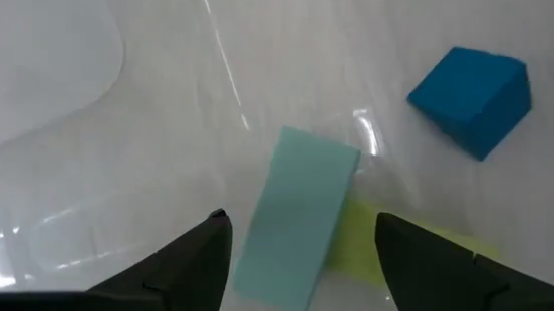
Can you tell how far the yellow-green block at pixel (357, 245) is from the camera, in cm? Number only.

12.5

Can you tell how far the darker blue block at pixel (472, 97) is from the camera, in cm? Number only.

11.8

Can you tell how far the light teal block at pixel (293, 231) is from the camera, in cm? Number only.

10.6

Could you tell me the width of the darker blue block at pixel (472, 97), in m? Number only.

0.037

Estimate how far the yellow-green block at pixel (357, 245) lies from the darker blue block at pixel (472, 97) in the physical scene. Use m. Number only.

0.069

